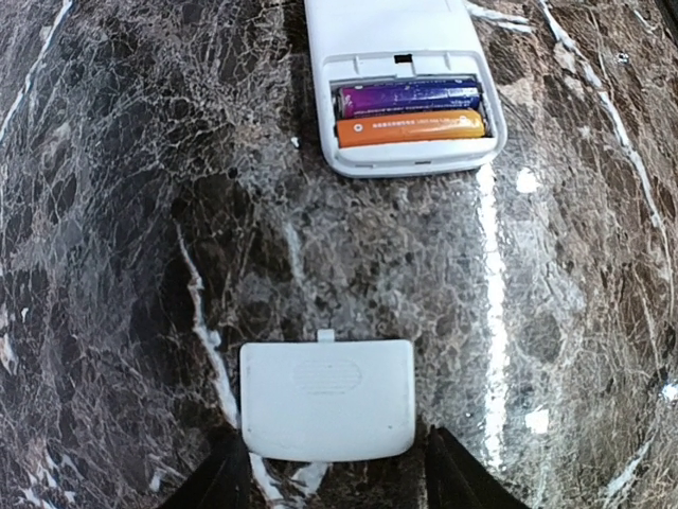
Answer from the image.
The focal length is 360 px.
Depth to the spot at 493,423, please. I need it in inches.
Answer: 3.9 in
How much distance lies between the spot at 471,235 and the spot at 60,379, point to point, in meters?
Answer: 0.151 m
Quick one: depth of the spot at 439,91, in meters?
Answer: 0.096 m
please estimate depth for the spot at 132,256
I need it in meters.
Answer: 0.107 m
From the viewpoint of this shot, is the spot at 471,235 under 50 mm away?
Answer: no
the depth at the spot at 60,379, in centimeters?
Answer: 10.3 cm
